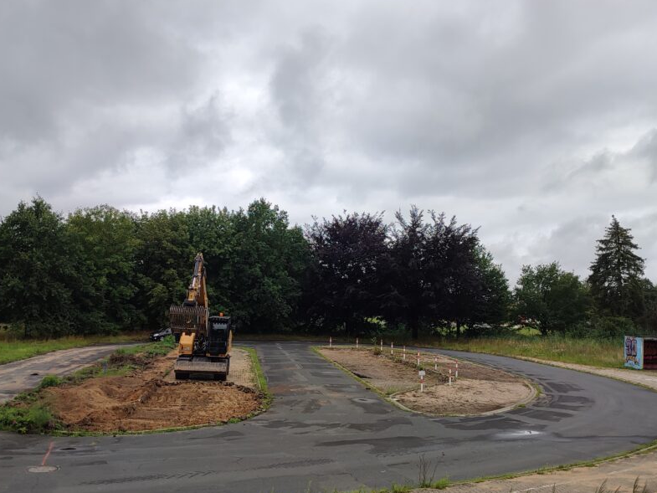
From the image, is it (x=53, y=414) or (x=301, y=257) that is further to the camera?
(x=301, y=257)

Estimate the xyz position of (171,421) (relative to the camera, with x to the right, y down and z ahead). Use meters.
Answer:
(-4.48, 4.98, 15.10)

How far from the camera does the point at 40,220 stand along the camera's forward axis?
150 feet

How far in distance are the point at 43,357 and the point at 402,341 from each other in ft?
112

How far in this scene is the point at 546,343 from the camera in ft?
164

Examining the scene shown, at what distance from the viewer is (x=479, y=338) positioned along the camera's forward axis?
192ft

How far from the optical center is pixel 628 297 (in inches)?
2516

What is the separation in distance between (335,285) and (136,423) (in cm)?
4440

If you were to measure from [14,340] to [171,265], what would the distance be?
15.5m

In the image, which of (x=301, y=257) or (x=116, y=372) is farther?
(x=301, y=257)

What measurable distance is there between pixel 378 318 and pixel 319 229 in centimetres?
1237

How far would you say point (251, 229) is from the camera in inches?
2222

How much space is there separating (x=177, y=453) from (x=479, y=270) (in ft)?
165

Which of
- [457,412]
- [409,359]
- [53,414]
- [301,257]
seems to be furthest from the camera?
[301,257]

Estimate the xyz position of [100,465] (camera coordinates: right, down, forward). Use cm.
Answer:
(-460, 443, 1071)

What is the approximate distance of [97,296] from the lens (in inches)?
1961

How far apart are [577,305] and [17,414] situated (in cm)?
6248

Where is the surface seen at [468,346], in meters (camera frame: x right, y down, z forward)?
(13.26, 9.55, 50.72)

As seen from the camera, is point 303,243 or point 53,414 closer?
point 53,414

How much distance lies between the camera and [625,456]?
13128mm

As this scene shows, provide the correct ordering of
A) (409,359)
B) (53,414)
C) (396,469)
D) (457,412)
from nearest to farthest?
1. (396,469)
2. (53,414)
3. (457,412)
4. (409,359)

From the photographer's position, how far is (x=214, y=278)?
54.6 metres

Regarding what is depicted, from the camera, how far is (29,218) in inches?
1761
